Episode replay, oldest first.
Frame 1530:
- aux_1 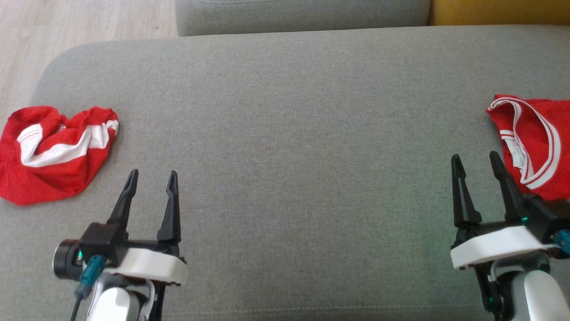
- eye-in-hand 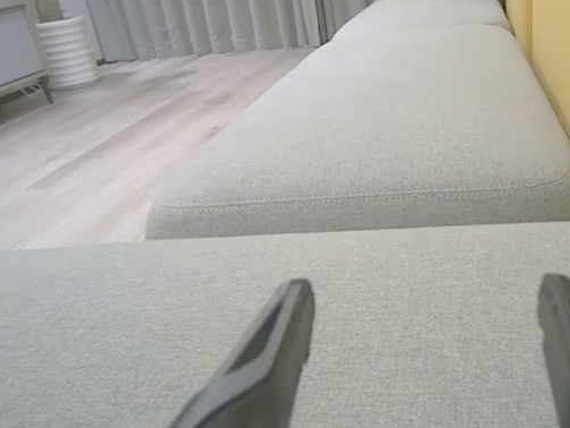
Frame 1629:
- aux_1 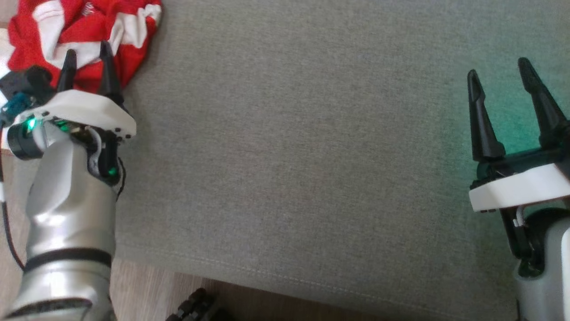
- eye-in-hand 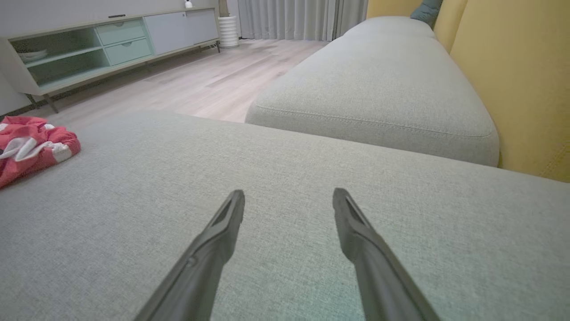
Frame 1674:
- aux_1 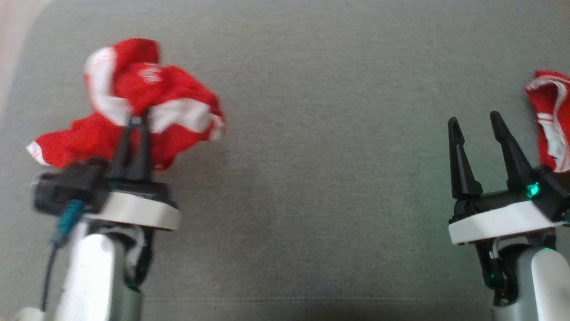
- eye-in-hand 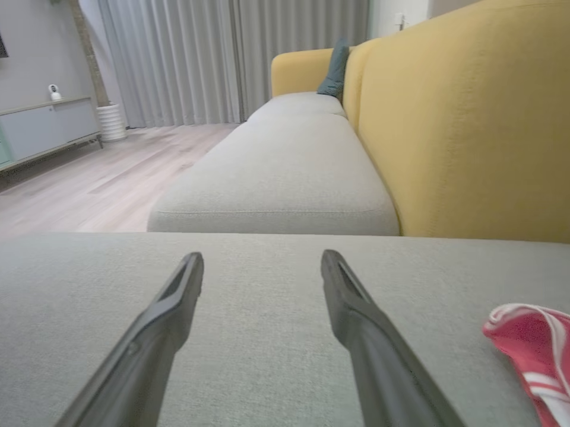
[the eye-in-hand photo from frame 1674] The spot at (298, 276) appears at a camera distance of 336 mm.
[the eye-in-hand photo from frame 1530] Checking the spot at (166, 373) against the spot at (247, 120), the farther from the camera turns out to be the spot at (247, 120).
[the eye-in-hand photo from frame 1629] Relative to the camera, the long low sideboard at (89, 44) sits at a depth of 1674 mm.
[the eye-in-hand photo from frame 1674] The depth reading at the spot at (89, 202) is 1603 mm.
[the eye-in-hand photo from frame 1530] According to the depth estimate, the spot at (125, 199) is 1772 mm from the camera.
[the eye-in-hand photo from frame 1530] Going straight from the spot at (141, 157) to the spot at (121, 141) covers 287 mm.
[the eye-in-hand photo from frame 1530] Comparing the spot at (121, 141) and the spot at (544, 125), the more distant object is the spot at (121, 141).
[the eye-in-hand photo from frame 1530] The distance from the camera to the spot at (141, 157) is 2134 mm.
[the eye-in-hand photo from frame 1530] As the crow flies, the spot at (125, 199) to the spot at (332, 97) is 999 mm.
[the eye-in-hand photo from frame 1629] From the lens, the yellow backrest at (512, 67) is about 459 mm away.
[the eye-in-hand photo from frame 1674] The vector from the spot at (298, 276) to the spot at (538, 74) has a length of 416 mm.
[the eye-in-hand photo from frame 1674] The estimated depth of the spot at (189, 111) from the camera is 3769 mm.
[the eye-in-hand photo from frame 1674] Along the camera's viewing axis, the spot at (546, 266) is 356 mm out.
